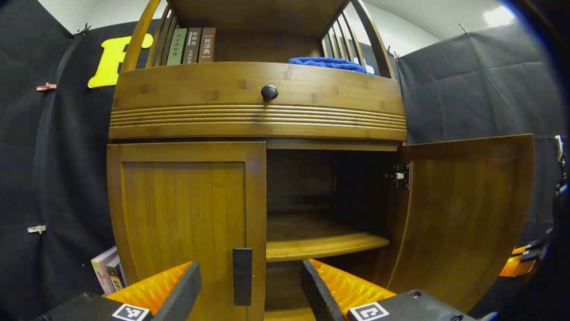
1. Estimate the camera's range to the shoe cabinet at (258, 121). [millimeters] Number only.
327
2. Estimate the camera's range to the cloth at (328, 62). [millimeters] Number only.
445
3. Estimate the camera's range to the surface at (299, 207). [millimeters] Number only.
710
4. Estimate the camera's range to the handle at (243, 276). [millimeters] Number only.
294
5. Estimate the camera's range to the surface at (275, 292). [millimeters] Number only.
569
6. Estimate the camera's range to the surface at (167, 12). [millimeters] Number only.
426
